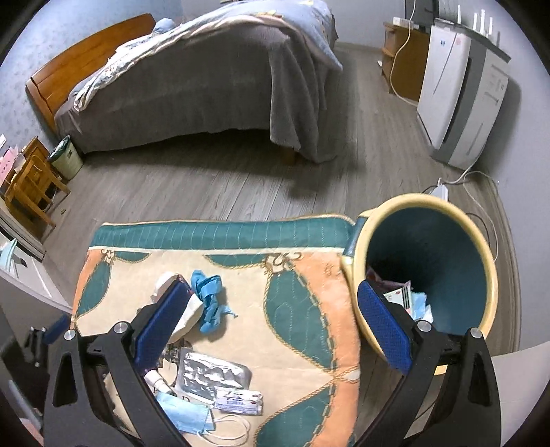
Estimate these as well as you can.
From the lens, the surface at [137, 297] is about twenty-eight centimetres away.
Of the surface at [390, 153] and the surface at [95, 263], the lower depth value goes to the surface at [95, 263].
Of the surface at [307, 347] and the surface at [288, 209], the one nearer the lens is the surface at [307, 347].
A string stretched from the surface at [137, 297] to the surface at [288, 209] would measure forty-six centimetres.
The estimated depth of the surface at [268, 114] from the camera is fifty-five centimetres.
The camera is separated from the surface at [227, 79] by forty-nine centimetres.
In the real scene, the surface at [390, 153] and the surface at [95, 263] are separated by ninety-eight centimetres, point to point.
